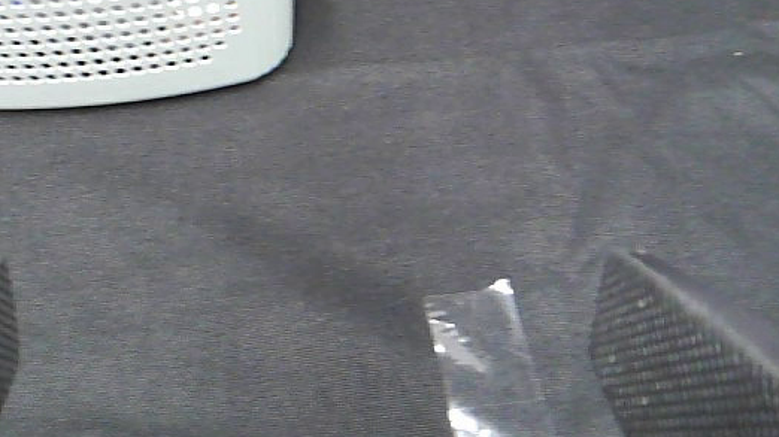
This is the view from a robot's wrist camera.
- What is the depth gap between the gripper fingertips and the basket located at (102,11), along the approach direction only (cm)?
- Something like 30.4 centimetres.
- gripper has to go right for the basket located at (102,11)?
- Nope.
